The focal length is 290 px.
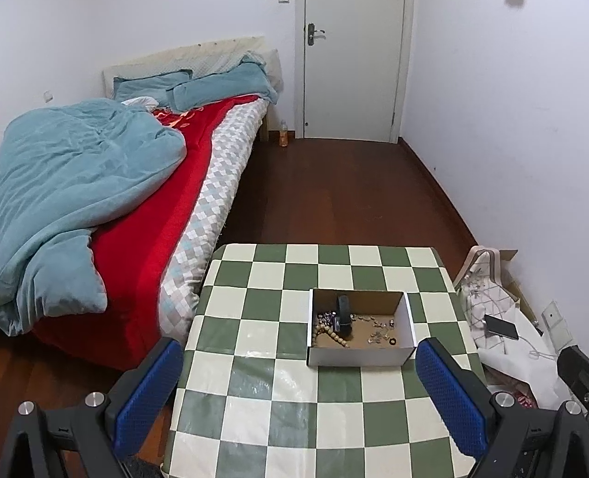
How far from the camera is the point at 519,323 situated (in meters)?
0.74

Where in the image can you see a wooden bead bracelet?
(332, 336)

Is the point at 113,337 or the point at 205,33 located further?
the point at 205,33

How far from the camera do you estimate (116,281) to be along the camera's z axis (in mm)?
520

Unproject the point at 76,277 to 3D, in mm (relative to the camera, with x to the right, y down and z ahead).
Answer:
(-447, 72, 453)

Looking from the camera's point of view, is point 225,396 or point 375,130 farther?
point 375,130

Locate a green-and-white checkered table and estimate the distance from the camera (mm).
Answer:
(277, 447), 341 mm

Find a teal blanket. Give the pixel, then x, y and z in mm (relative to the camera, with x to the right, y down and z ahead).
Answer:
(73, 201), at (-554, -103, 552)

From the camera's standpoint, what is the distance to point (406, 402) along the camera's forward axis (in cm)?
38.8

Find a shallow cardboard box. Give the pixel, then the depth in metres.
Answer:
(360, 355), 0.417 metres

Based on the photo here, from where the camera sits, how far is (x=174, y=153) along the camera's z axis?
0.89 m

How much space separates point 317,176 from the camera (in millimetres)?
1875

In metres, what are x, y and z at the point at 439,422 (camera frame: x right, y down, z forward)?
(0.240, 0.300, 0.352)

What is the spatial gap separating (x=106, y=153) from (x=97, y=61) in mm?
2044

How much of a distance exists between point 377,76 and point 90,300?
2.37 metres

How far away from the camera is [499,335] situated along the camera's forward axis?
0.71m

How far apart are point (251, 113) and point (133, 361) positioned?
1.37 metres

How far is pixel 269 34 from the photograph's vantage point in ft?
5.84

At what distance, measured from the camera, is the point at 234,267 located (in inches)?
24.75

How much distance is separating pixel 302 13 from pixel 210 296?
84.80 inches

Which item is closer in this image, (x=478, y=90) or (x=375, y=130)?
(x=478, y=90)
